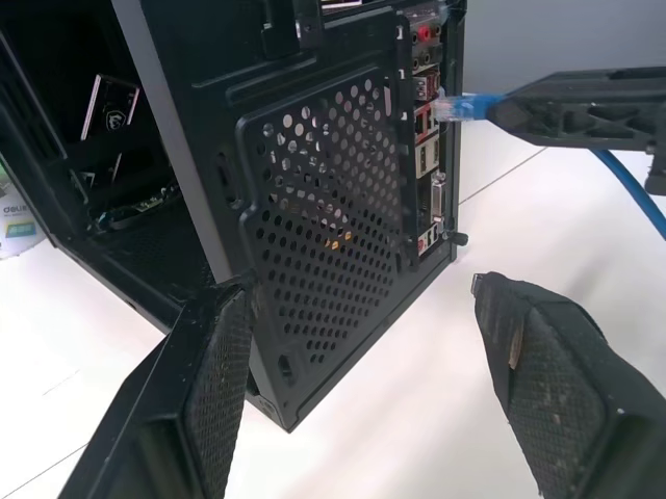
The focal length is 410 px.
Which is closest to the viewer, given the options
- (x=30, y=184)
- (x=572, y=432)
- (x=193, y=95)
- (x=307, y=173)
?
(x=572, y=432)

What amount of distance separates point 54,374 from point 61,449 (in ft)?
0.22

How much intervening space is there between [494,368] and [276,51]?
0.12 m

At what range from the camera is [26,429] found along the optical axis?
0.805ft

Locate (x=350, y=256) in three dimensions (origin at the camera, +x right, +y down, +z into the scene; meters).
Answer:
(0.009, 0.003, 0.216)

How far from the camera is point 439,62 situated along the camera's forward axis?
0.768ft

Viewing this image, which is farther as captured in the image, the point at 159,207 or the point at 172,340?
the point at 159,207

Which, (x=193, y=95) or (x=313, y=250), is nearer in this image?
(x=193, y=95)

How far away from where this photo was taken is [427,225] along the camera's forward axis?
0.904 ft

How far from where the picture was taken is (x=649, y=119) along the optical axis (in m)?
0.15

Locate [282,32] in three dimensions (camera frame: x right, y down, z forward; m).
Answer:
(-0.018, -0.078, 0.145)

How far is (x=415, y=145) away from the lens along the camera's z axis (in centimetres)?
23.3

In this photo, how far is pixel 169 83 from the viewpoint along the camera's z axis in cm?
12.1

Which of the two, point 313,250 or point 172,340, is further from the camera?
point 313,250

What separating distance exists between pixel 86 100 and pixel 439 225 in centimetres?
33.0

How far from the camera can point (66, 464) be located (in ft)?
0.73

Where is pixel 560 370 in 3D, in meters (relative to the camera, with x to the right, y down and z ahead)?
(0.037, 0.020, 0.066)

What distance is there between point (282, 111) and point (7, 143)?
311 mm

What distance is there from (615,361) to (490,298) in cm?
3.1

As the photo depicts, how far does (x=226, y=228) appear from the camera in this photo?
150 millimetres

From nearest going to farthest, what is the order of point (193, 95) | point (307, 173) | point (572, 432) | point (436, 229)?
point (572, 432), point (193, 95), point (307, 173), point (436, 229)

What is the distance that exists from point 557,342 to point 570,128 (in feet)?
0.45

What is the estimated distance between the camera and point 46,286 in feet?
1.21
